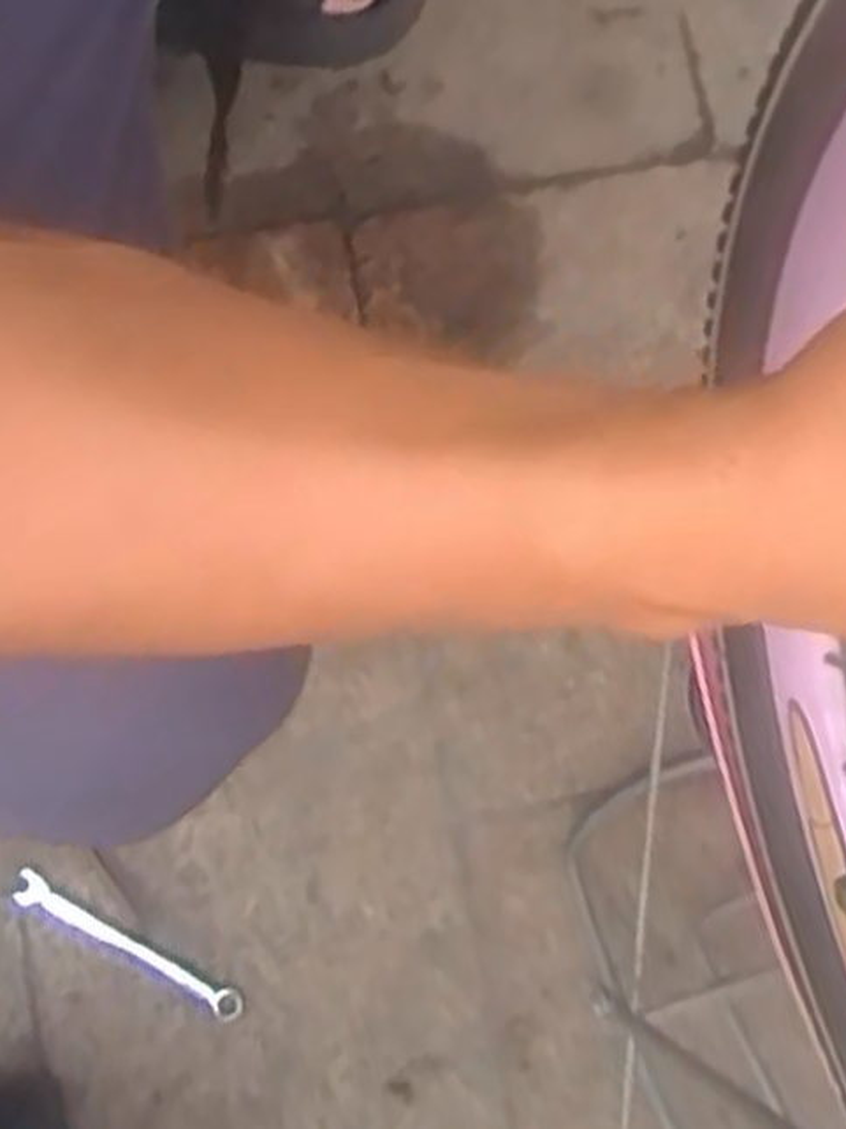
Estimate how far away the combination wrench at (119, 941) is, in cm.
61.0
